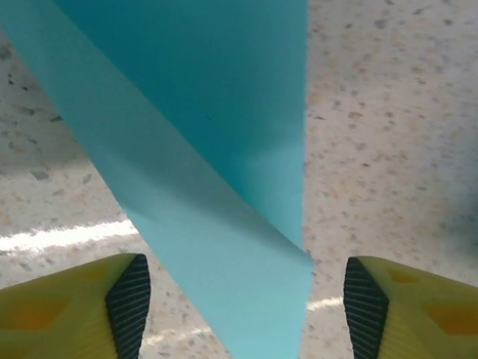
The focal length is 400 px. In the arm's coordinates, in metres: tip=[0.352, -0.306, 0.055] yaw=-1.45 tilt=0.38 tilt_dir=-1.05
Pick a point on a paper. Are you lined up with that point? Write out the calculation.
Paper: at (172, 75)
Spot straight below the gripper: (203, 191)
Error right in the image ≈ -0.007 m
Error up in the image ≈ 0.039 m
Image right, in the arm's axes = (cos(yaw), sin(yaw)) = (cos(-1.45), sin(-1.45)) = (0.121, -0.993)
Image up, in the arm's axes = (-sin(yaw), cos(yaw)) = (0.993, 0.121)
Move = error right · image right + error up · image up = -0.007 · (0.121, -0.993) + 0.039 · (0.993, 0.121) = (0.038, 0.012) m
New position = tip + move = (0.352, -0.306) + (0.038, 0.012) = (0.390, -0.294) m
Length of the move = √(0.038² + 0.012²) = 0.040 m
Lined up (within 0.02 m)? 0.040 ≥ 0.02, so no
